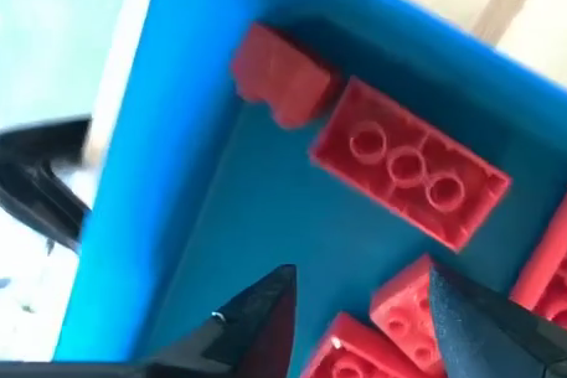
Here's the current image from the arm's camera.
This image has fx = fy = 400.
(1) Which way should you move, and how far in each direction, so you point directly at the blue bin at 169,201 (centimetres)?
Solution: left: 7.8 centimetres, then up: 0.5 centimetres
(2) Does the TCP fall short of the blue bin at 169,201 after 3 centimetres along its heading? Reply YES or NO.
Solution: YES
